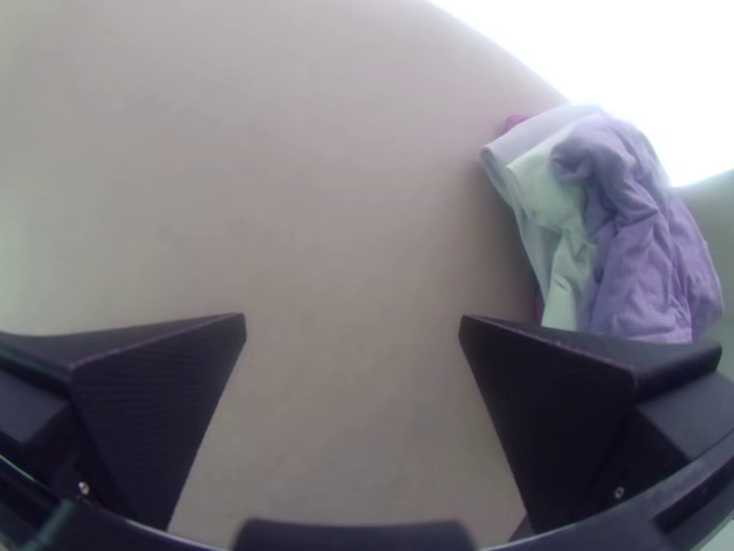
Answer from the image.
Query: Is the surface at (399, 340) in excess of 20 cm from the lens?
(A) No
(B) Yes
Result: (B) Yes
